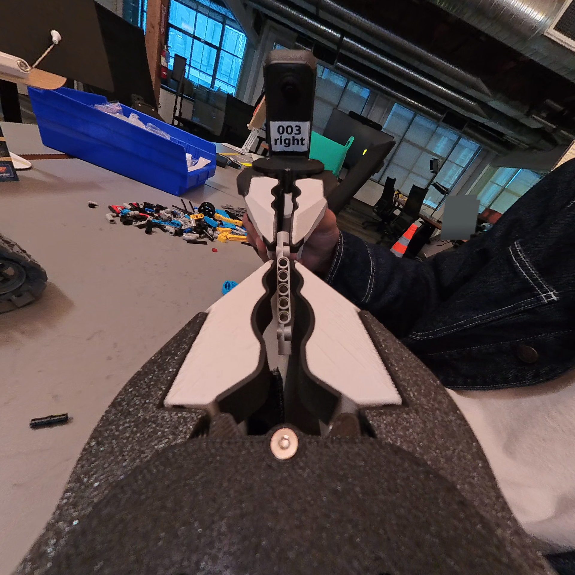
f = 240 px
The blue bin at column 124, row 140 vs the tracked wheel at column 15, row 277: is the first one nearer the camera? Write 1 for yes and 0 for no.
0
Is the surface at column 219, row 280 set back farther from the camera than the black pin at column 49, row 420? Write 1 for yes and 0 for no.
1
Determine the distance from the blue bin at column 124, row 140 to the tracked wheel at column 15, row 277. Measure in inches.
approximately 15.4 inches
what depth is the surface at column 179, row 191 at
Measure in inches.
approximately 20.2 inches
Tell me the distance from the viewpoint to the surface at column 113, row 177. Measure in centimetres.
approximately 47.7 centimetres
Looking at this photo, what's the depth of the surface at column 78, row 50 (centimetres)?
approximately 37.4 centimetres
